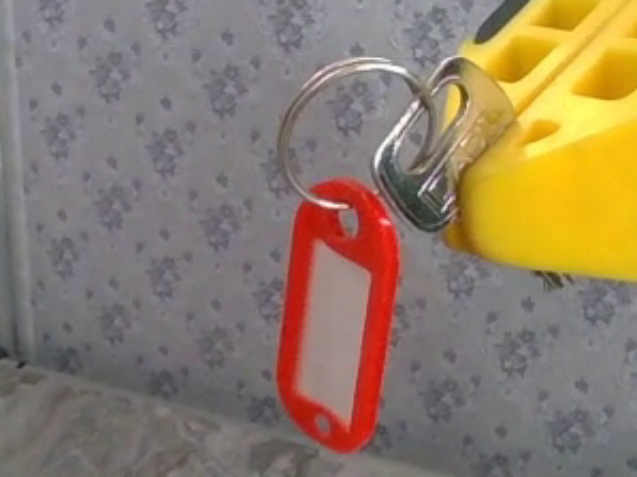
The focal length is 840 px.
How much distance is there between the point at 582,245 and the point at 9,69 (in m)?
0.773

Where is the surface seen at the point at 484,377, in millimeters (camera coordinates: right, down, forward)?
(149, 127, 764)

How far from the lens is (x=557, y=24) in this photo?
153 millimetres

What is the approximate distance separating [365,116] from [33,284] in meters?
0.415

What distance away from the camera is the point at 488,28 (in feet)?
0.510

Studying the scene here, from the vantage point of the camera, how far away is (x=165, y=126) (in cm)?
78.1

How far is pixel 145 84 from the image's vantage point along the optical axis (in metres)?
0.772

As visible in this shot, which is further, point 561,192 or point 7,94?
point 7,94

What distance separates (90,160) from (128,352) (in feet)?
0.686

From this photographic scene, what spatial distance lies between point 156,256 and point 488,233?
0.723m

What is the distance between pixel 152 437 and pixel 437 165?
0.659 metres

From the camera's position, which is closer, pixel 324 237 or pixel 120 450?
pixel 324 237

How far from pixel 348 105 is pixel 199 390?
1.125 feet

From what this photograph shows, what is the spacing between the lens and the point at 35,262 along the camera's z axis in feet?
2.881

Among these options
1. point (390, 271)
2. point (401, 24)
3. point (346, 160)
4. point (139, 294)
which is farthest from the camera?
point (139, 294)

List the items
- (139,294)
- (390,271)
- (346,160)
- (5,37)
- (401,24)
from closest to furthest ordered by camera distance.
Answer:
1. (390,271)
2. (401,24)
3. (346,160)
4. (5,37)
5. (139,294)

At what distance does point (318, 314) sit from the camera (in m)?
0.134

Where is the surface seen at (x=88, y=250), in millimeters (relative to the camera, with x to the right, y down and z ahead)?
(-239, 12, 852)

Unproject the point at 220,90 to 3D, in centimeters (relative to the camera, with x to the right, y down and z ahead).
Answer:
(-8.9, -13.2, 75.5)

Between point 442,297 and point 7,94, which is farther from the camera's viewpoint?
point 7,94

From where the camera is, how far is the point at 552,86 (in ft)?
0.444

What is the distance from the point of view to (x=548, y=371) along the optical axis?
0.744 meters

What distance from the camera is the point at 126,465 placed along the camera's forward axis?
0.696 metres
